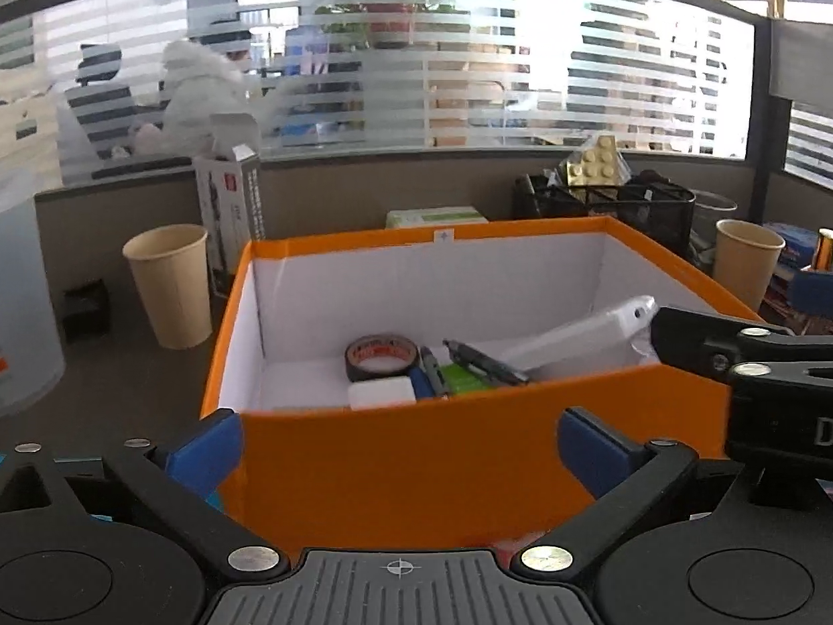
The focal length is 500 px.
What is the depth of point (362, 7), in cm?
43.1
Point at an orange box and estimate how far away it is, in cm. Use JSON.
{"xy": [469, 468], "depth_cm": 19.9}
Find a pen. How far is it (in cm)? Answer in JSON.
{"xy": [462, 353], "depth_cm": 35.8}
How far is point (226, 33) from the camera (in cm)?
41.6
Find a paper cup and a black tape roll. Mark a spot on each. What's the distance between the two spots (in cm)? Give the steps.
Paper cup: at (167, 259), depth ~ 36.5 cm
Black tape roll: at (376, 356), depth ~ 37.3 cm
Difference in the image plane ~ 18.2 cm
Depth difference = 37.3 - 36.5 = 0.8 cm
Distance = sqrt(difference in the image plane**2 + depth difference**2) = sqrt(18.2**2 + 0.8**2) = 18.2 cm
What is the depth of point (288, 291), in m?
0.360
